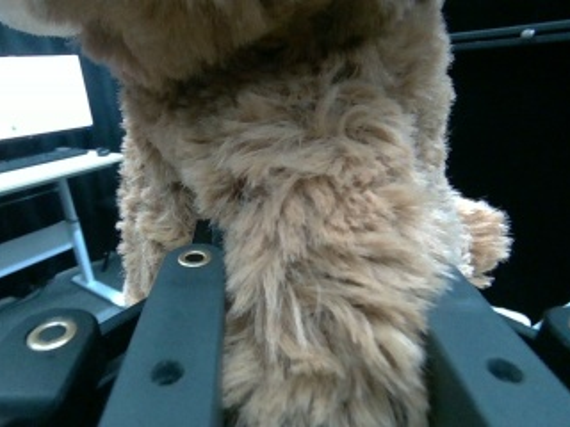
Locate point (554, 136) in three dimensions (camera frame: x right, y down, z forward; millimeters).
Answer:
(544, -157, 813)

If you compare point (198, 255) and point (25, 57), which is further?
point (25, 57)

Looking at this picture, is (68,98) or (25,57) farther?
(68,98)

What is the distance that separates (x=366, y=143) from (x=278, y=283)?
1.23 inches

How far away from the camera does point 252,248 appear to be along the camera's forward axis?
0.07m

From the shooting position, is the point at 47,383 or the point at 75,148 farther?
the point at 75,148

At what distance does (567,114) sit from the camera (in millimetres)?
794

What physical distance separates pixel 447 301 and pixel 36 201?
2.14m

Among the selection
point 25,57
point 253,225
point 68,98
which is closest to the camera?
point 253,225

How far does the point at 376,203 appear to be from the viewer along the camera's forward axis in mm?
71

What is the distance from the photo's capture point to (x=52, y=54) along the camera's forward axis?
5.780ft

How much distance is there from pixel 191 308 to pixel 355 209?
0.110 ft

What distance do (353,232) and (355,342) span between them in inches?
0.73

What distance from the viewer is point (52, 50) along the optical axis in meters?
1.78

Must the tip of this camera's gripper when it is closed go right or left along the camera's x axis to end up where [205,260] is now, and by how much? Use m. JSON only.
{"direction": "left", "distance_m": 0.019}

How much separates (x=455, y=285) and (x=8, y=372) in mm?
73

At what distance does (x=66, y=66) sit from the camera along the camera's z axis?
1.80m

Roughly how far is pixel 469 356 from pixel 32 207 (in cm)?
214.1

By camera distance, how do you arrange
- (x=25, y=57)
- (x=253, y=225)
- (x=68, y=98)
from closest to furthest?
1. (x=253, y=225)
2. (x=25, y=57)
3. (x=68, y=98)

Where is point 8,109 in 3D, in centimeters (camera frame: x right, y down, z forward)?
(-122.0, -46.0, 160.5)

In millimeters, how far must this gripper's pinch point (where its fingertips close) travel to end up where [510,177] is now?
920

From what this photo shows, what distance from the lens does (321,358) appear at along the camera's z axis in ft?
0.21

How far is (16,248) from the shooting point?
1712mm

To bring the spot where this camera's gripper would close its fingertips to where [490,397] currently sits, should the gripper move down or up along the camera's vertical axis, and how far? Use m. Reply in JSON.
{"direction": "down", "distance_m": 0.017}

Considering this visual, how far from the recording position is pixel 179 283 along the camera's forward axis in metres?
0.07

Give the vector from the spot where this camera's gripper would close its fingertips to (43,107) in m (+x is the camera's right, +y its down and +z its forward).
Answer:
(-1.138, -0.506, 1.615)

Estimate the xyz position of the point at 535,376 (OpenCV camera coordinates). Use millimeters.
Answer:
(34, 22, 54)
